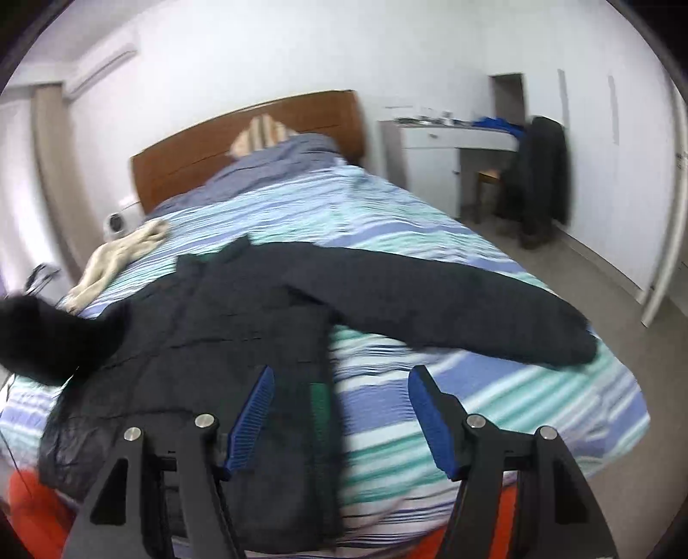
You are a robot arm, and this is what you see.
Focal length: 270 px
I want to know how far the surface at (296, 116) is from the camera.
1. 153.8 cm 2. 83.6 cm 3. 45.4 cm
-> 1
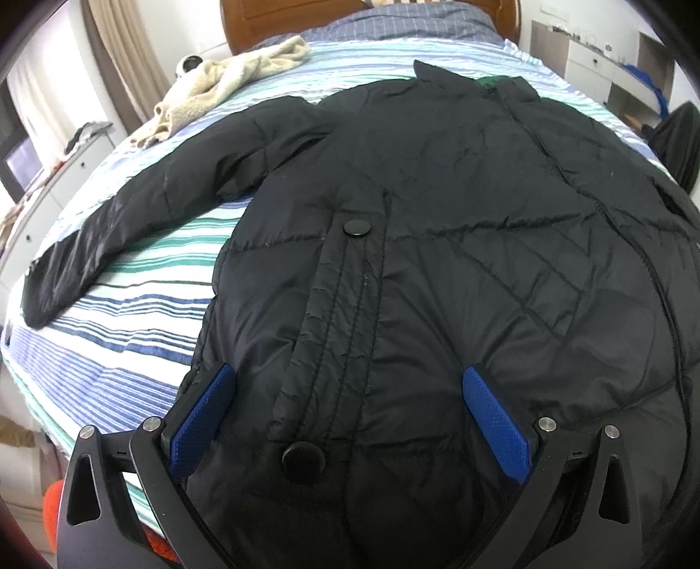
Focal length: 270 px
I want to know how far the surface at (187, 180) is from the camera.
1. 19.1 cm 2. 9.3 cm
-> 1
